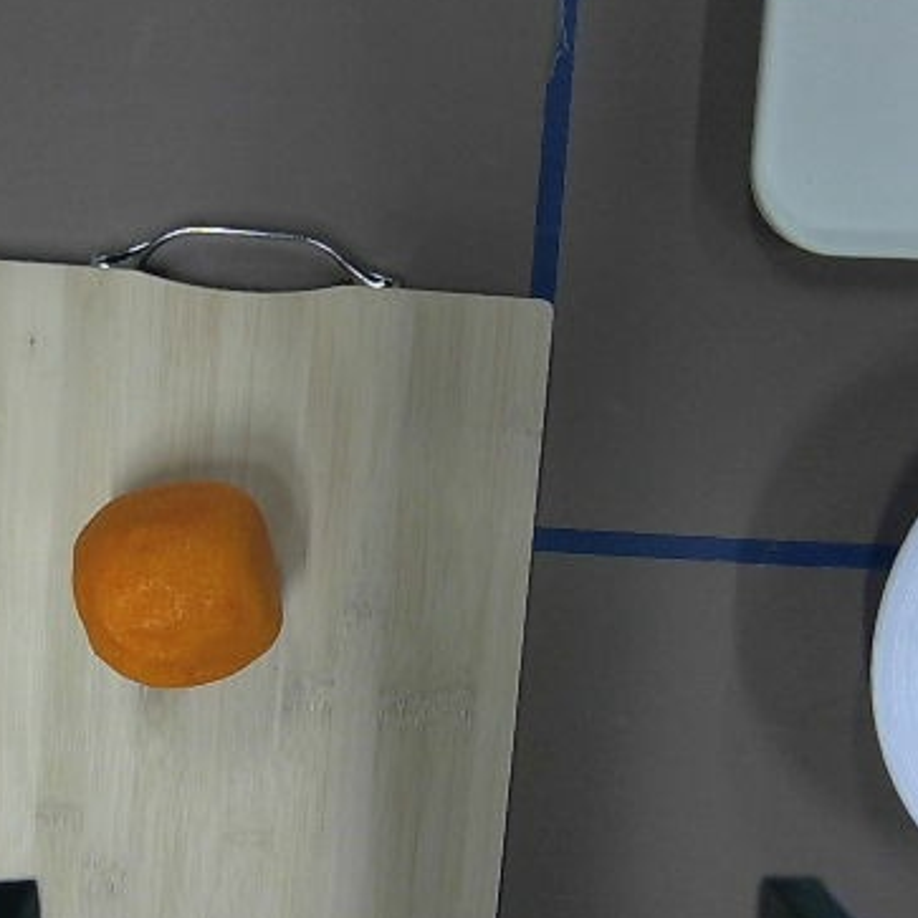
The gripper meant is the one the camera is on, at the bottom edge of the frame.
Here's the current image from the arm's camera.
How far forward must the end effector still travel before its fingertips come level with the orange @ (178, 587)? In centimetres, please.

approximately 23.9 cm

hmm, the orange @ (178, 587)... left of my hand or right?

left

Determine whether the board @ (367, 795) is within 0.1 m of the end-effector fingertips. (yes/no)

no

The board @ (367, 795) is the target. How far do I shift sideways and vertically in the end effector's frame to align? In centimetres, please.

right 1.6 cm and down 9.8 cm

